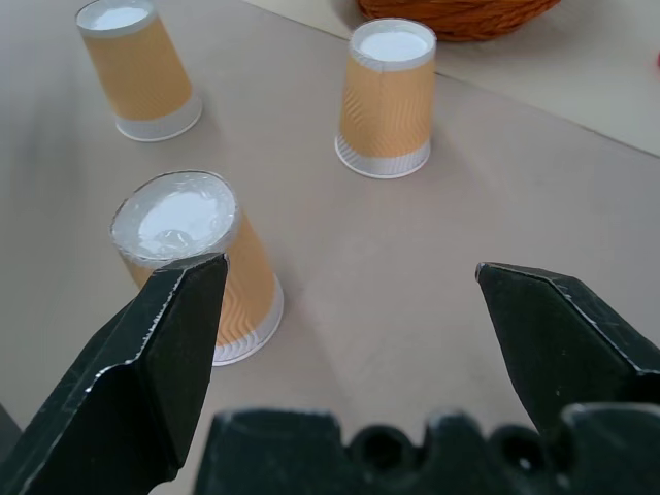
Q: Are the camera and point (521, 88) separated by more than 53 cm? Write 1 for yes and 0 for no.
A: 0
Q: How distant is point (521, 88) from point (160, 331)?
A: 37.8 cm
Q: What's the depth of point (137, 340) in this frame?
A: 6.0 cm
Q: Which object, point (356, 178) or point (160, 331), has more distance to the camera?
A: point (356, 178)
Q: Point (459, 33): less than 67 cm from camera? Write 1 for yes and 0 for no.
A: 1
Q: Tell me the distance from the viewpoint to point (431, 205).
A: 28.1 cm
